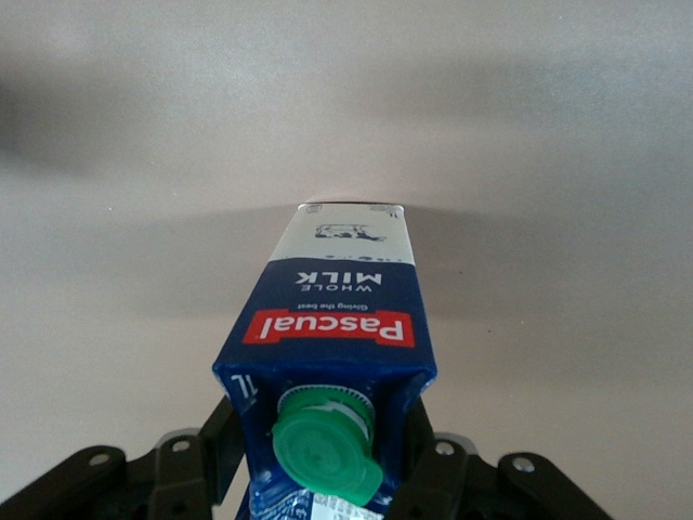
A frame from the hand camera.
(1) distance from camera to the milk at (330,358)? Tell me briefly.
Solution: Estimated at 12.9 centimetres.
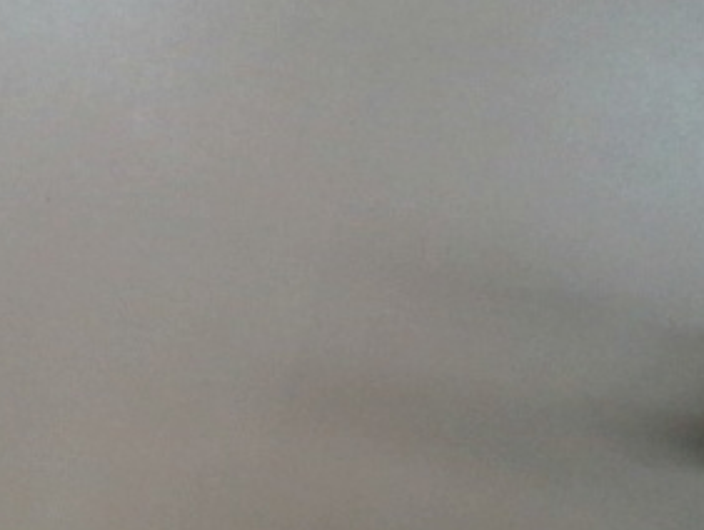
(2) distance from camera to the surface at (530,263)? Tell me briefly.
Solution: Estimated at 67.3 centimetres.
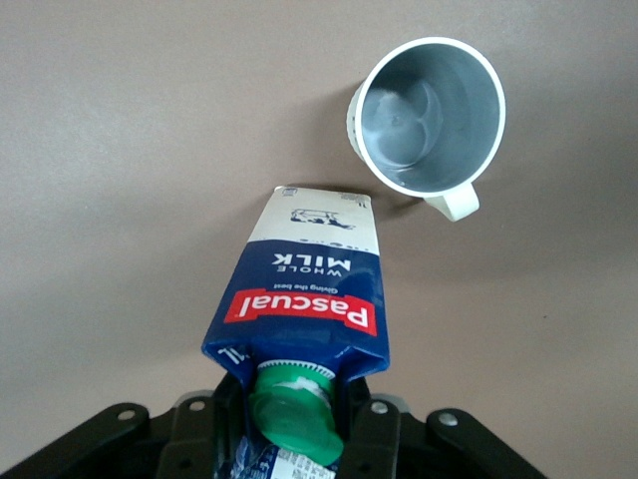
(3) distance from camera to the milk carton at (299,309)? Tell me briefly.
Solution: Estimated at 14.1 centimetres.
